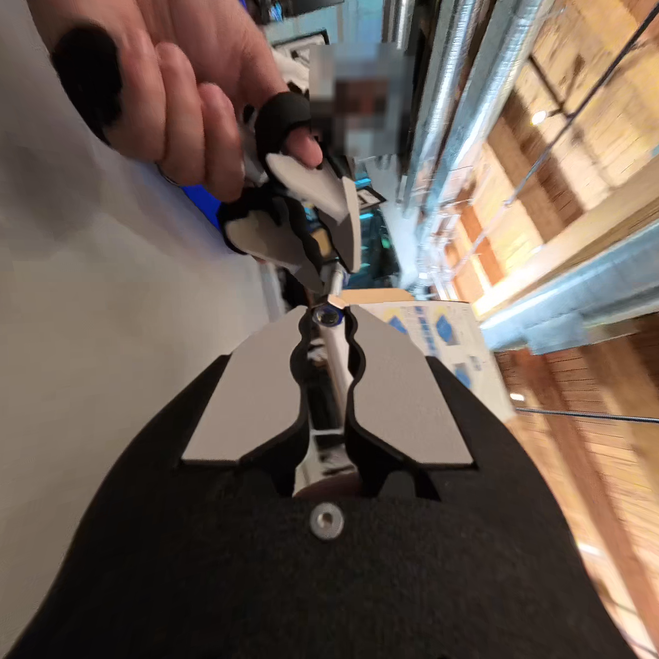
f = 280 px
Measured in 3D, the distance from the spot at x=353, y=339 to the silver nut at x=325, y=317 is 4.4 centimeters.
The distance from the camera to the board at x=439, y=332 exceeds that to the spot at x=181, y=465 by 52.5 centimeters.
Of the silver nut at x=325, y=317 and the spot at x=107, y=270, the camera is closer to the silver nut at x=325, y=317.
